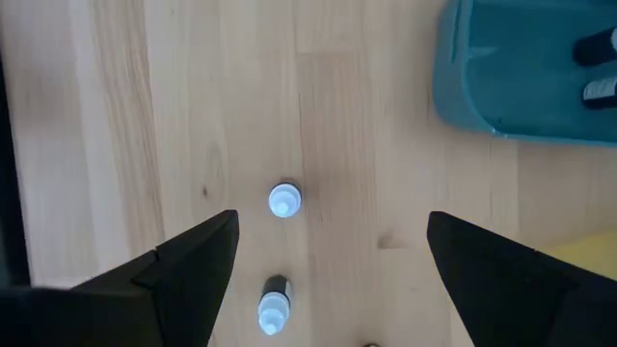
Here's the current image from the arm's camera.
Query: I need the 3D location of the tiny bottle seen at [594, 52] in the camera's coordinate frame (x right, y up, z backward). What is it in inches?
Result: [6.6, 2.8, -7.2]
